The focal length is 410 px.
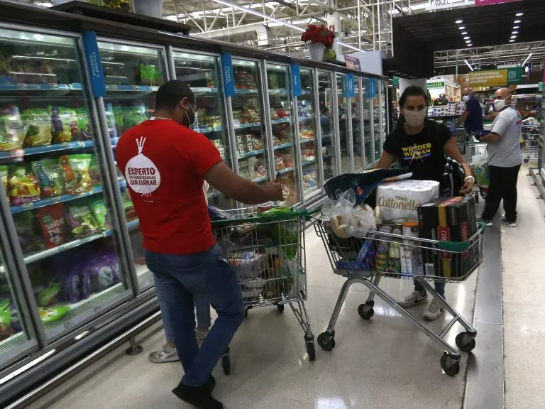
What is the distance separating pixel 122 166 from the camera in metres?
2.05

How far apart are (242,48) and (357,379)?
3.29 m

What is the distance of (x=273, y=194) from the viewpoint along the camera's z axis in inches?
81.0

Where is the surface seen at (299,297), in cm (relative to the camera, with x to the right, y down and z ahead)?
(16, 57, 250)

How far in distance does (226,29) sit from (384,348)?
42.5 feet

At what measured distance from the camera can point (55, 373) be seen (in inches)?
102

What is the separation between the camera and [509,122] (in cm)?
469

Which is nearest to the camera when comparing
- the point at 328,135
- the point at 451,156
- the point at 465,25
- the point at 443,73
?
the point at 451,156

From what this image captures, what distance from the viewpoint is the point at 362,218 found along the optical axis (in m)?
2.26

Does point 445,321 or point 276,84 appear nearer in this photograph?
point 445,321

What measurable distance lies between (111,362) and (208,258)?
1.34 meters

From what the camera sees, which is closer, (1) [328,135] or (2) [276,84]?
(2) [276,84]

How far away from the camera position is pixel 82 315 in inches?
112

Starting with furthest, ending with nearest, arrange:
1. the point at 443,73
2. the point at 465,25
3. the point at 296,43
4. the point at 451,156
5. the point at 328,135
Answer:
the point at 443,73 > the point at 296,43 > the point at 465,25 > the point at 328,135 > the point at 451,156

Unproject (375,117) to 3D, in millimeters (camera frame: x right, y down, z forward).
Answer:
(2414, -2042, 9514)

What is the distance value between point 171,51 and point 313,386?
8.93 ft

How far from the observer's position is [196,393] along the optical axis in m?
2.20

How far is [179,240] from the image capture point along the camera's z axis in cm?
202

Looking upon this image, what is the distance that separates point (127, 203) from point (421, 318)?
2528 millimetres

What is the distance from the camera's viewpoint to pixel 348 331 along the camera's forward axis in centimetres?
289

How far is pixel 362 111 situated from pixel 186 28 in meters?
5.23

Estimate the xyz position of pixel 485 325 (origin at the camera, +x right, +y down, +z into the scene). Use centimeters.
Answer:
(149, 84, 280)

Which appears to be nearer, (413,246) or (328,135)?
(413,246)
